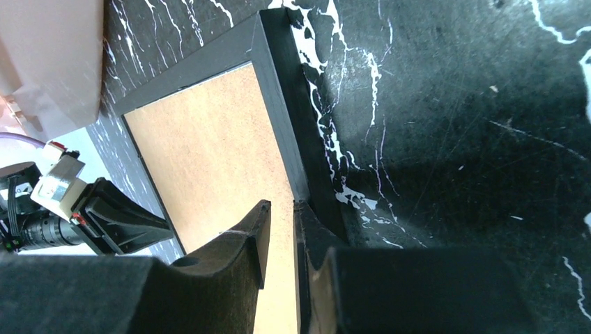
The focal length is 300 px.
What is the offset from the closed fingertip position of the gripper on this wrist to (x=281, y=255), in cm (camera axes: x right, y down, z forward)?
(-0.2, 4.1, 5.9)

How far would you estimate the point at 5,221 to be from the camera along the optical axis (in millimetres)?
376

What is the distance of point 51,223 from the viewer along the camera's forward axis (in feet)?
1.273

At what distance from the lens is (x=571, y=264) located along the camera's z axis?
0.288 ft

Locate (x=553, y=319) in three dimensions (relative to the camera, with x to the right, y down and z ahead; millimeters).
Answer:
(85, 49, 98)

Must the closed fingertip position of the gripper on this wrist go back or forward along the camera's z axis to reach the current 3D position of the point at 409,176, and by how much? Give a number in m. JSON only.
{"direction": "back", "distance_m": 0.033}

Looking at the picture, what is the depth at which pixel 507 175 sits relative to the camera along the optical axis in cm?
9.1

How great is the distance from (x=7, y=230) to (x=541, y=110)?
53.2cm

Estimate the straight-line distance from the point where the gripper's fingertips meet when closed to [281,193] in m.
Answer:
0.022

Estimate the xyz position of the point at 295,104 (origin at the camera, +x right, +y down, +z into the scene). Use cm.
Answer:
(0.0, -2.9, 13.5)

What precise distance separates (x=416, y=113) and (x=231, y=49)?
92 mm

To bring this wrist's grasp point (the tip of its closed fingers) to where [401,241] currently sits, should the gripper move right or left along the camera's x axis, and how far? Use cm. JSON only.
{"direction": "right", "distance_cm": 5.5}

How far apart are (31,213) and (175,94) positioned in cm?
32.4

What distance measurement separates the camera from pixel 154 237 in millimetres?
431

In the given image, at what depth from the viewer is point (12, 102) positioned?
328 mm

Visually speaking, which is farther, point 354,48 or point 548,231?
point 354,48

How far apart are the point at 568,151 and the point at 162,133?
11.52 inches

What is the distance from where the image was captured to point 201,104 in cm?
20.0

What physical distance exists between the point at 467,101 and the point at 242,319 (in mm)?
88

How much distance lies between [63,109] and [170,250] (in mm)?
317

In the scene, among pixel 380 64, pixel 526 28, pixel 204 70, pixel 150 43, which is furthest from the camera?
pixel 150 43

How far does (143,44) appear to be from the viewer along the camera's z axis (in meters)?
0.260

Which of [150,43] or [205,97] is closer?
[205,97]

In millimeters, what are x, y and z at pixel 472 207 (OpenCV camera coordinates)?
(60, 13, 103)

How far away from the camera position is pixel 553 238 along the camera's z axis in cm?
8.8

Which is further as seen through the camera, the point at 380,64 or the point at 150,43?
the point at 150,43

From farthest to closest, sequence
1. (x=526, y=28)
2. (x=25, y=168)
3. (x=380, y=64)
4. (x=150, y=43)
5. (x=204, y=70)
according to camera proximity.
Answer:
(x=25, y=168), (x=150, y=43), (x=204, y=70), (x=380, y=64), (x=526, y=28)
